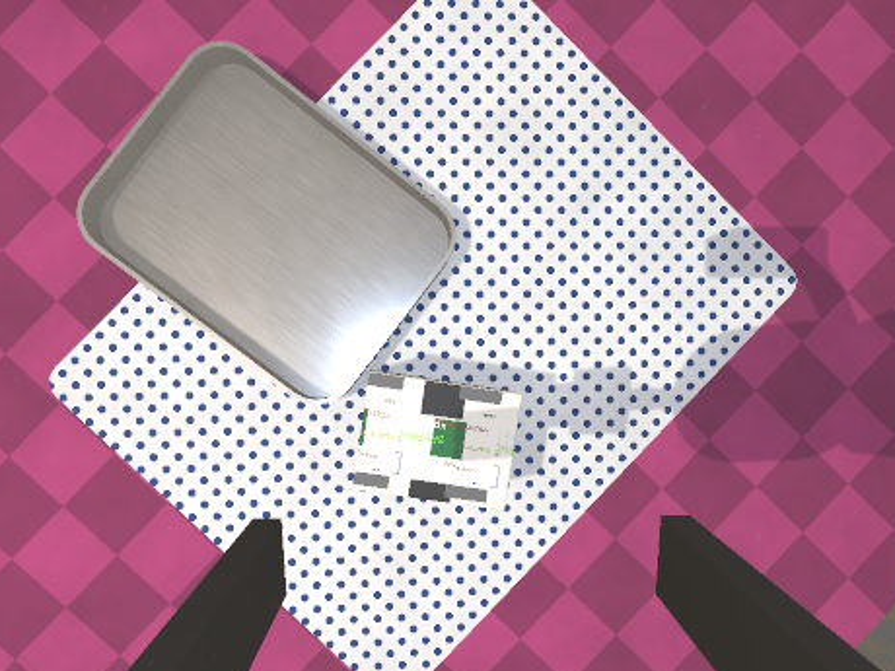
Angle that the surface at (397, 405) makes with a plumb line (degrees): 90
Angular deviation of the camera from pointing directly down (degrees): 7
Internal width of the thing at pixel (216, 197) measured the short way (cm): 13.6
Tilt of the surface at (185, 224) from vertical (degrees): 90
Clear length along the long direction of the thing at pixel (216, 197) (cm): 18.0
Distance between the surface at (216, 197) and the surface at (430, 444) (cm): 19.5
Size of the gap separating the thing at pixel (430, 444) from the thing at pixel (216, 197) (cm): 0.5
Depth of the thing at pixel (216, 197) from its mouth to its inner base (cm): 1.5
